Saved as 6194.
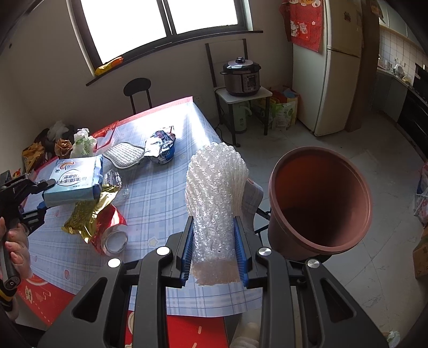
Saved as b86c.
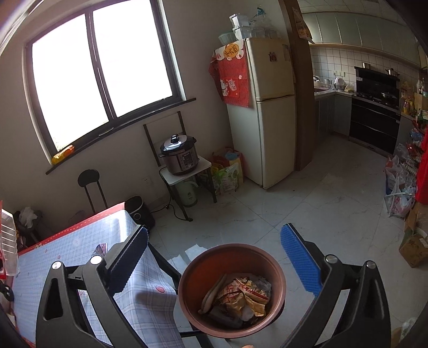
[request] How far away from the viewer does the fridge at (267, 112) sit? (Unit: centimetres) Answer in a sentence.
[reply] The depth is 116.1 cm.
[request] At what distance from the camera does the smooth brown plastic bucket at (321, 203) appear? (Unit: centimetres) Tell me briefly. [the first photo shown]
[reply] About 42.7 cm from the camera.
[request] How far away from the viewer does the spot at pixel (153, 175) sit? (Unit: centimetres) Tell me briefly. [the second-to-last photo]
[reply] Roughly 35.1 cm from the viewpoint.
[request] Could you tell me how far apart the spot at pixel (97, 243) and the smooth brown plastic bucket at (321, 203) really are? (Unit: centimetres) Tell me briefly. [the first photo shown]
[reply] Somewhere around 57.9 cm.
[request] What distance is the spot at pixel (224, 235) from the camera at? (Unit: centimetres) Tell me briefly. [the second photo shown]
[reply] Somewhere near 125.6 cm.
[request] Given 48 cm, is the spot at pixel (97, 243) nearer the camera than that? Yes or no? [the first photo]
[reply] Yes.
